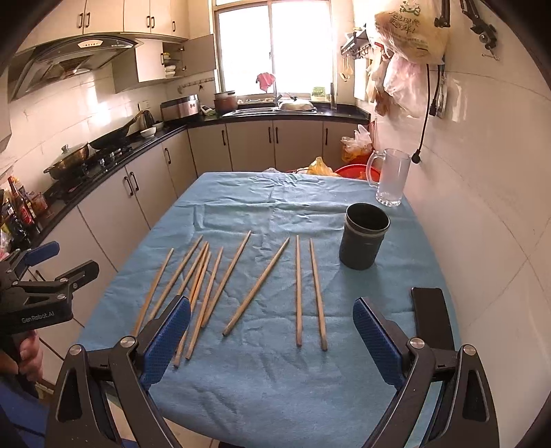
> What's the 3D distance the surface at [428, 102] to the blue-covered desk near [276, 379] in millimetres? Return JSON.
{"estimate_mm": 859}
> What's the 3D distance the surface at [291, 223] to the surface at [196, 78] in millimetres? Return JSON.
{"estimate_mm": 2111}
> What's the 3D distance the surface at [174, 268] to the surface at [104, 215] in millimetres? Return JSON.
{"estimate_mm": 837}
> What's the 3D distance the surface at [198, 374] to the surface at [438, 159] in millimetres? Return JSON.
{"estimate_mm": 821}
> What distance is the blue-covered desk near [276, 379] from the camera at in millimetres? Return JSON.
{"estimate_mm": 236}
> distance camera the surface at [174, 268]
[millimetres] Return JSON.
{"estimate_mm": 393}
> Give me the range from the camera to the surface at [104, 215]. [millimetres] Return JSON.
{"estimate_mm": 852}
